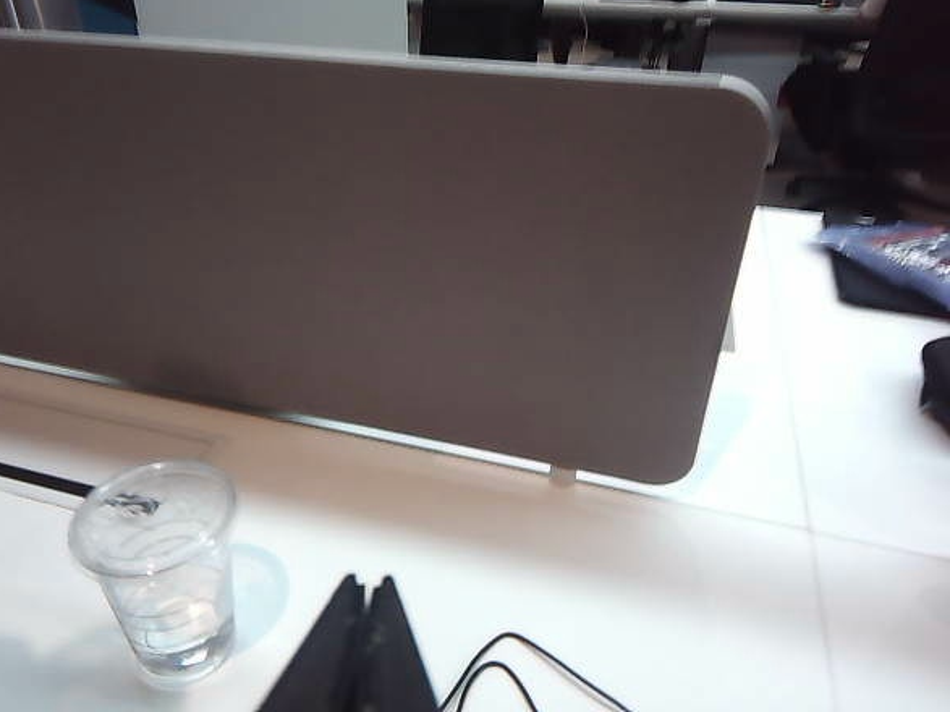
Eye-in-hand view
Is the gap between the fingertips and the labelled cup smaller than 30 centimeters?
Answer: No.
